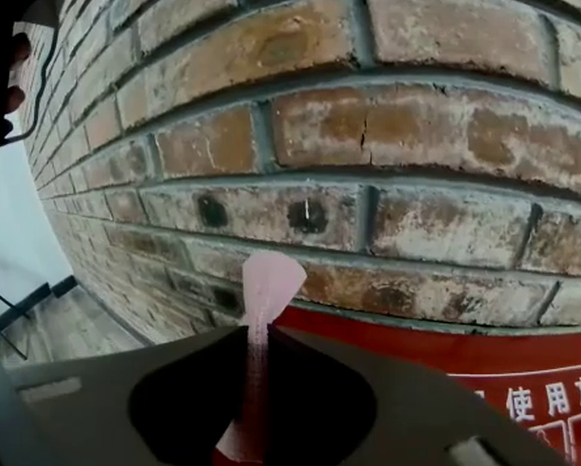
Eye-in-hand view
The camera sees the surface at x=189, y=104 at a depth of 5.1 inches.
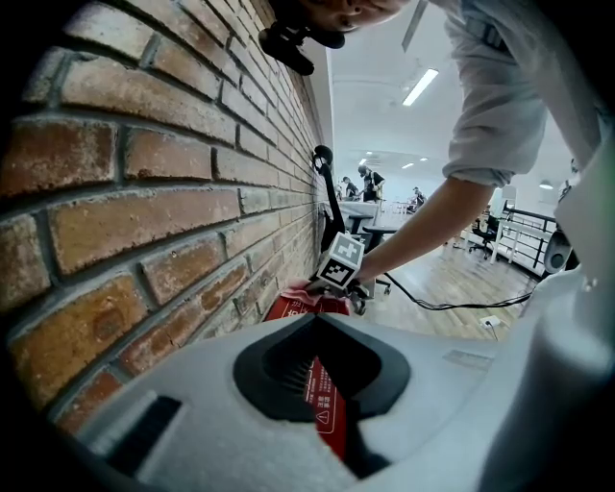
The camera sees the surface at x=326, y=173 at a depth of 33.3 inches.
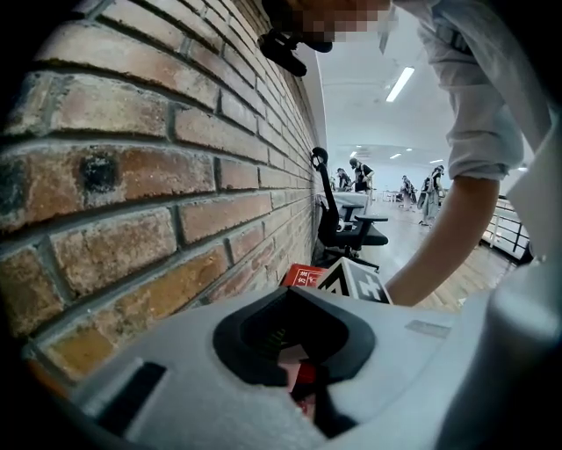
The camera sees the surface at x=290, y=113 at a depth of 19.1 inches.
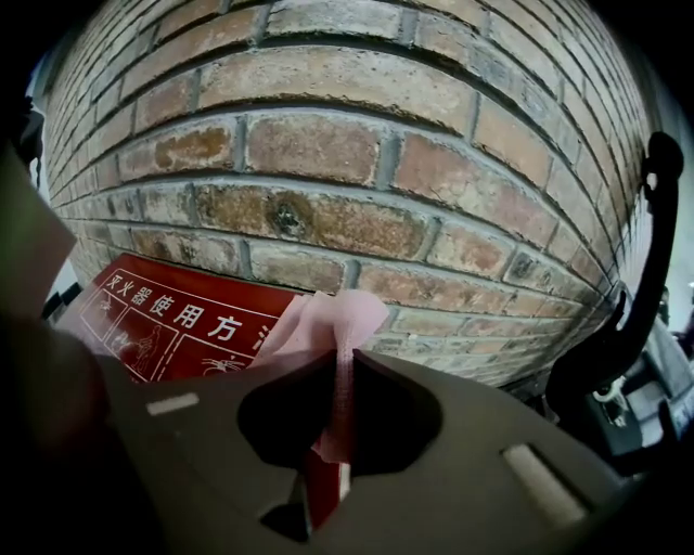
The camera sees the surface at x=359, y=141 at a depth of 4.1 inches.
